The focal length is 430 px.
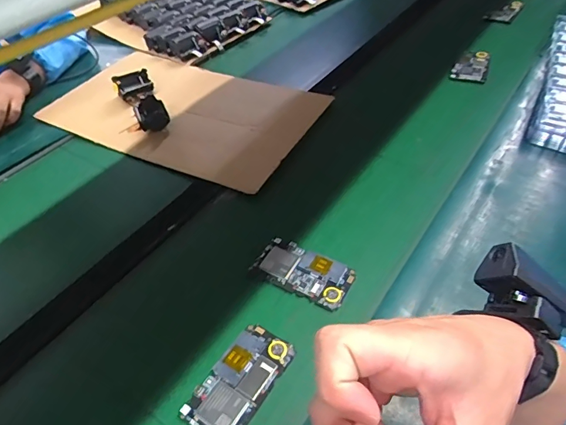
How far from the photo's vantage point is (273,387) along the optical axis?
1.471 ft

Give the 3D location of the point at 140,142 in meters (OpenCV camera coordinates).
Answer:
(-0.252, -0.123, 0.755)

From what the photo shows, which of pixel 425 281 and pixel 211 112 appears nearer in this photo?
pixel 425 281

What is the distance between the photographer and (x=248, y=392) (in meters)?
0.443

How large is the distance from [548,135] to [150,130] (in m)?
0.663

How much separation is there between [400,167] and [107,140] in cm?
51.7

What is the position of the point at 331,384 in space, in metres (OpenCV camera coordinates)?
(0.022, 0.077, 0.192)

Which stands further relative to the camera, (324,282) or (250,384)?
(324,282)

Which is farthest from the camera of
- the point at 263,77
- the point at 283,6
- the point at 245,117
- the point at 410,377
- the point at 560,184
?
the point at 283,6

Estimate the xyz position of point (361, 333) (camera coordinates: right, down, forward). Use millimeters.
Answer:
(37, 57, 201)

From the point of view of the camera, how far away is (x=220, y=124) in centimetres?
78.4

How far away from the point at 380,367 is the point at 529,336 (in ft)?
0.400

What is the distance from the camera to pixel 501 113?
742 mm

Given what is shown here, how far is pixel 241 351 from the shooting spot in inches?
18.70

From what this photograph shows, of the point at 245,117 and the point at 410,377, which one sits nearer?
the point at 410,377

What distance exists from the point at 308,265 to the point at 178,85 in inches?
20.38

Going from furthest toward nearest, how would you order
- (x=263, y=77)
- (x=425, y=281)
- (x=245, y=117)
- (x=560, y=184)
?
(x=263, y=77) > (x=245, y=117) > (x=560, y=184) > (x=425, y=281)

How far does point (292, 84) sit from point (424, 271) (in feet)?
2.087

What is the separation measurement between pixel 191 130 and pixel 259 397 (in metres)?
0.498

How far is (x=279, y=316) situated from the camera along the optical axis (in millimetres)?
509

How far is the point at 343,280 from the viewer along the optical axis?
0.535 meters

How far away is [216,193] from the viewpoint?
0.653 meters

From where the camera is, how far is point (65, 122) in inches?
31.68
